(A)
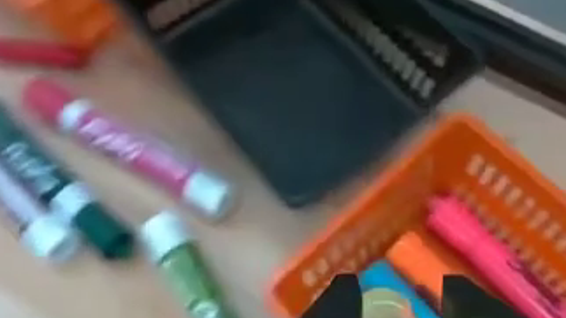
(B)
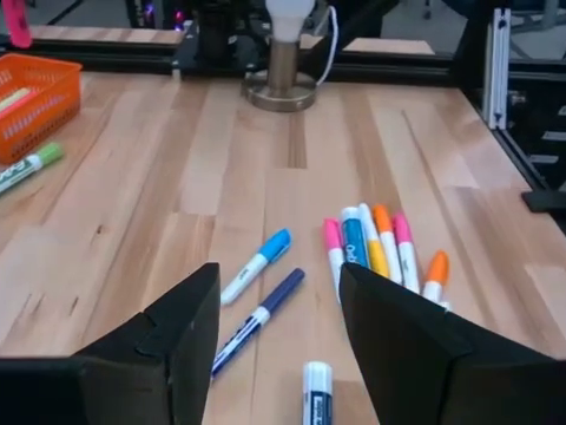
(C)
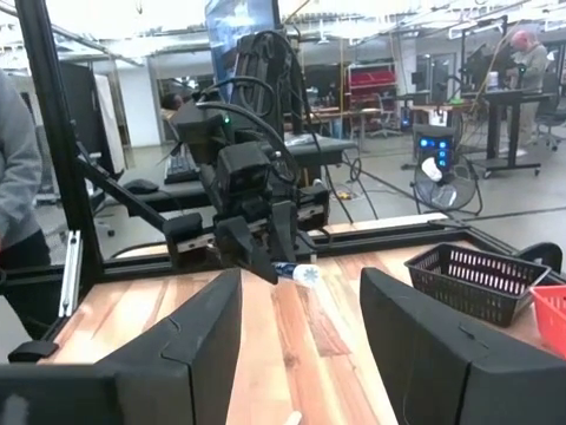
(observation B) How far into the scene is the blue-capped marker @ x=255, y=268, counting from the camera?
Its depth is about 299 mm.

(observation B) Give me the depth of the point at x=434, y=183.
About 411 mm.

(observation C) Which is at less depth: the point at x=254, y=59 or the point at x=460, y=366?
Pretty sure it's the point at x=460, y=366.

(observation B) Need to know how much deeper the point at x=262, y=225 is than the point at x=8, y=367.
The point at x=262, y=225 is 316 mm farther back.

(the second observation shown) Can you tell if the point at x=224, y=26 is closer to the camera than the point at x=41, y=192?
no

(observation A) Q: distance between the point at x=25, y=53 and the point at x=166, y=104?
About 78 mm, straight-line.

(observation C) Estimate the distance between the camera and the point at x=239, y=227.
About 383 mm from the camera.

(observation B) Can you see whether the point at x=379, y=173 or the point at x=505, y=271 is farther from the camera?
That's the point at x=379, y=173.

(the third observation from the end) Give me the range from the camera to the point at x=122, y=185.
289 mm or so.

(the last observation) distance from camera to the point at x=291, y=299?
Estimated at 600 mm.

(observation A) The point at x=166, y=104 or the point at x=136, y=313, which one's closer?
It looks like the point at x=136, y=313 is nearer.

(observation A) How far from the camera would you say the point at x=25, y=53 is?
The depth is 316 mm.

